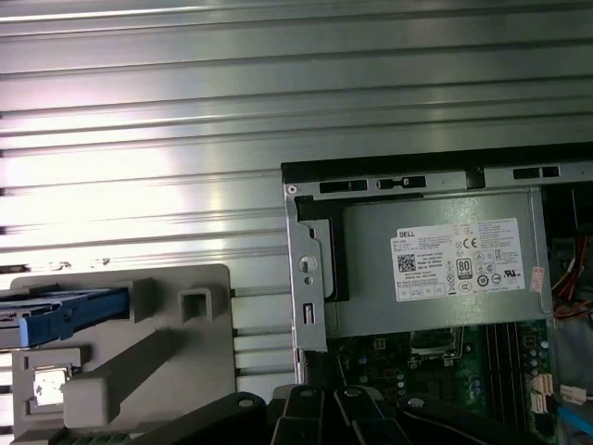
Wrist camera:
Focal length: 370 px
In comparison with the disk, is the grey power supply positioned left or right in the photo?
=> right
Would the grey power supply be too wide for fingers opened to 6 cm?
=> yep
